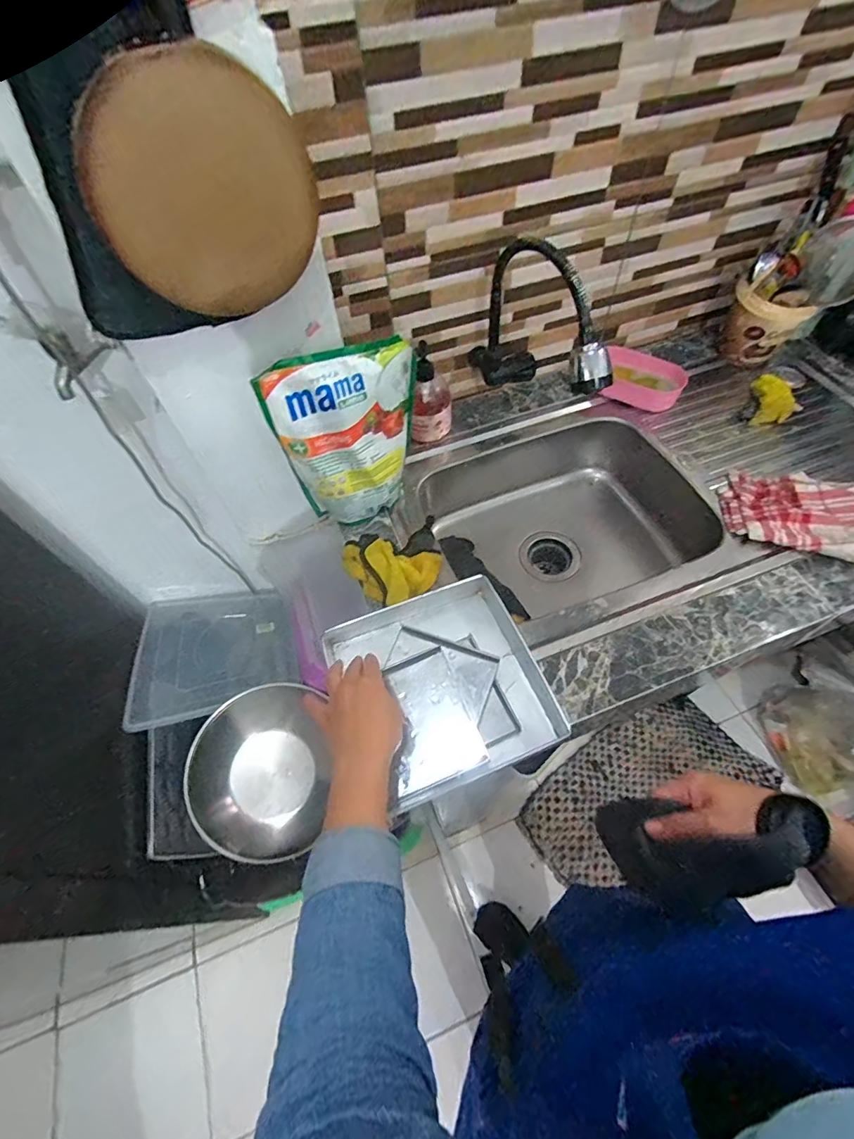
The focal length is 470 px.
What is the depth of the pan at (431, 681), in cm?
57.9
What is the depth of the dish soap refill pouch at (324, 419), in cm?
65.1
